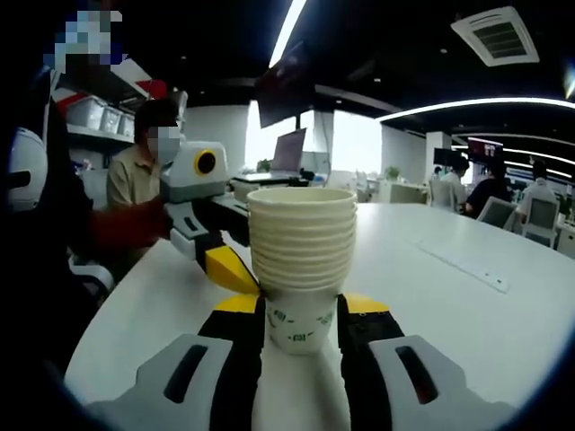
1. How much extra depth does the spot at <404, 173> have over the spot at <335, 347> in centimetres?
That's about 566.7 cm.
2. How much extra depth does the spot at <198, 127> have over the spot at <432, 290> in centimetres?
That's about 392.8 cm.
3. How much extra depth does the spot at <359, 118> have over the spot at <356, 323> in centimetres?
That's about 513.0 cm.
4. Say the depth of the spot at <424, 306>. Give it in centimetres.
Roughly 18.5 cm from the viewpoint.
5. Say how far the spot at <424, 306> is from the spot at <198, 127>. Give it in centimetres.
Just about 534.7 cm.
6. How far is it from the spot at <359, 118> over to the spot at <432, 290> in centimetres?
Straight line: 602.8 cm.
